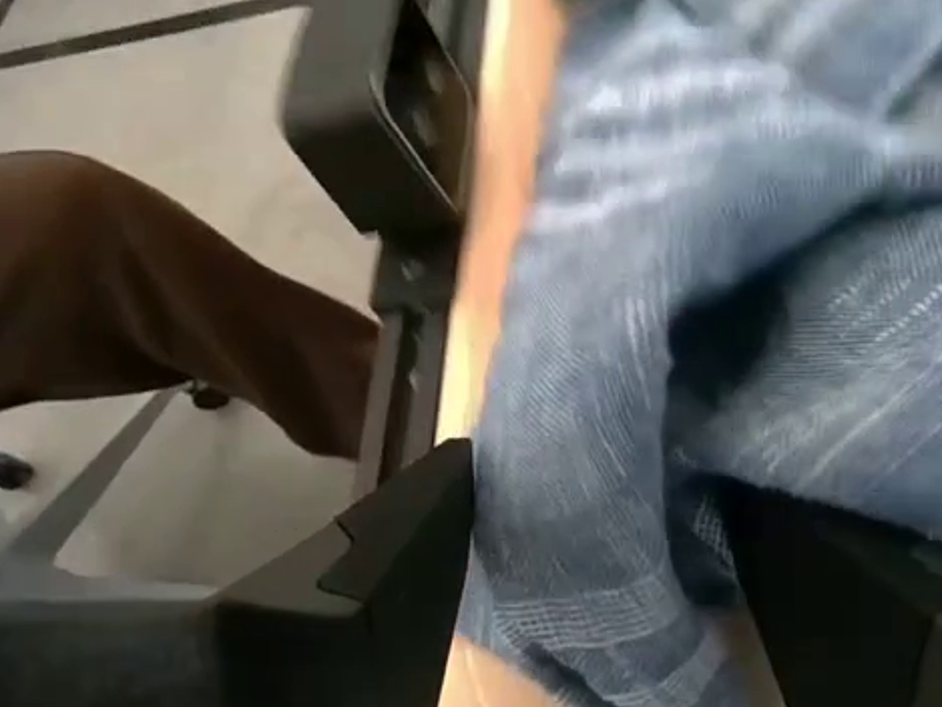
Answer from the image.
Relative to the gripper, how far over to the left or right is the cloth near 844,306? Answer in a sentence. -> In the left-right direction, the cloth near 844,306 is displaced from the claw by 3 centimeters to the right.
